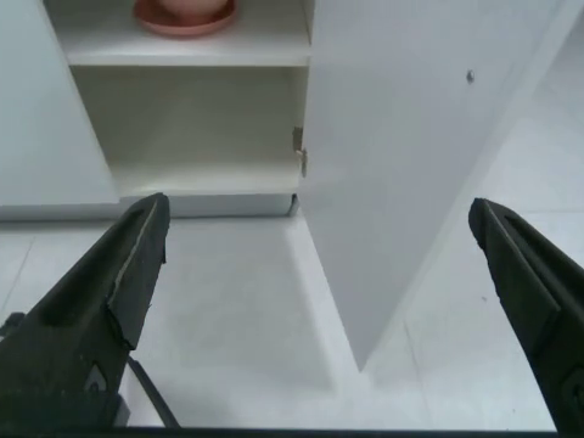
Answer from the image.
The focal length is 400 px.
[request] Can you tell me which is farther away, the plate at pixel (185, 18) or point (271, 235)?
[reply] point (271, 235)
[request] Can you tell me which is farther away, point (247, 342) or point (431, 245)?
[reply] point (247, 342)
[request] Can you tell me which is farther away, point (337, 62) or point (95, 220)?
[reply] point (95, 220)
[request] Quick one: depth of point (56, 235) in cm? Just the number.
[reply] 87.5
